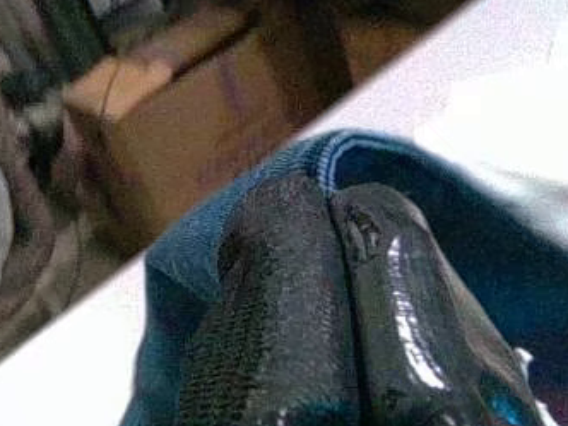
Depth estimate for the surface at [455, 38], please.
73.8 centimetres

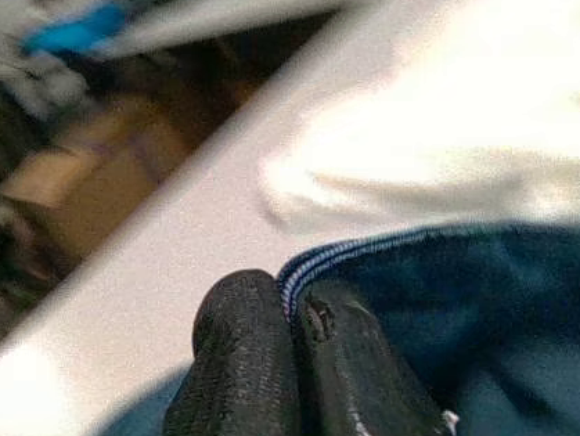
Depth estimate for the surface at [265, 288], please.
8.2 centimetres

